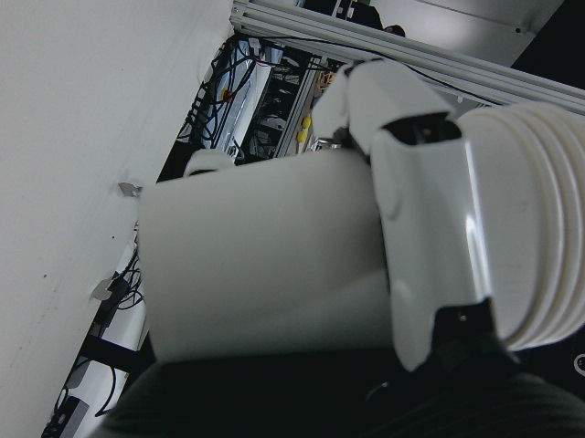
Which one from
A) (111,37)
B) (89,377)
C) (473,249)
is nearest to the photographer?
(473,249)

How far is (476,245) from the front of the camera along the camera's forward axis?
2.94 inches

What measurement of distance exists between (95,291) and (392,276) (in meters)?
0.56

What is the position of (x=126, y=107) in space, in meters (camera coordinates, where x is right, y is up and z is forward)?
(-0.196, 0.135, 0.496)

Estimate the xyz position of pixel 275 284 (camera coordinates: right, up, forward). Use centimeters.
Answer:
(-0.4, -1.4, 9.6)

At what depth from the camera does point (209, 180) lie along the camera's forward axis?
0.11 meters

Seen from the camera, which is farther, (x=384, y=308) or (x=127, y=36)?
(x=127, y=36)

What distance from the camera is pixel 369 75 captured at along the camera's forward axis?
94 mm

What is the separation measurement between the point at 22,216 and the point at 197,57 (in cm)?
37.4

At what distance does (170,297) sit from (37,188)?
0.36 metres

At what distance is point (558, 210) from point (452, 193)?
1.50 inches

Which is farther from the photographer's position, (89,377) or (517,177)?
(89,377)

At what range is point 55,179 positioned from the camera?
0.41m

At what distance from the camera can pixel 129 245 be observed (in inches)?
24.45

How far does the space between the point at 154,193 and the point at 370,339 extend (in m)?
0.07

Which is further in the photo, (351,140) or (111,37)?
(111,37)

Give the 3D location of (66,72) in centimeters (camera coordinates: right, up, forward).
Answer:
(-20.4, 13.5, 38.0)

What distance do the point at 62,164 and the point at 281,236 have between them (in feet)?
1.29

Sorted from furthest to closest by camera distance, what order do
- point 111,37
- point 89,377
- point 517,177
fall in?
point 89,377 → point 111,37 → point 517,177

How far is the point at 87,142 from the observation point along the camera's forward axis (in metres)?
0.44

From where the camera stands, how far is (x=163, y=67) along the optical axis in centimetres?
54.9

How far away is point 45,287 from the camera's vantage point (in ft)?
1.48

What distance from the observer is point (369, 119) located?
0.09m
